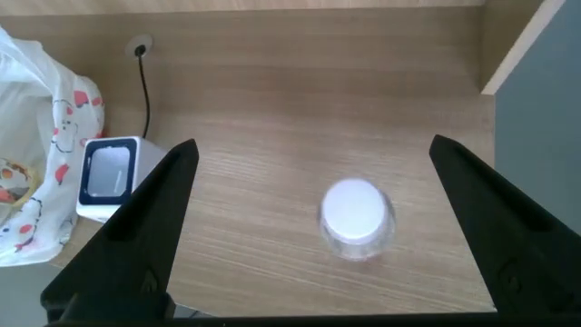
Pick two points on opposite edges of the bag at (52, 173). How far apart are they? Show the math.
True size: about 29.2 cm
Edges: (52, 58), (52, 257)
Size in pixels = 257 - 58 = 199 px
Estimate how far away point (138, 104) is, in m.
0.489
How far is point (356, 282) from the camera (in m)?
0.318
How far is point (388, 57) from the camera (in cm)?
41.5
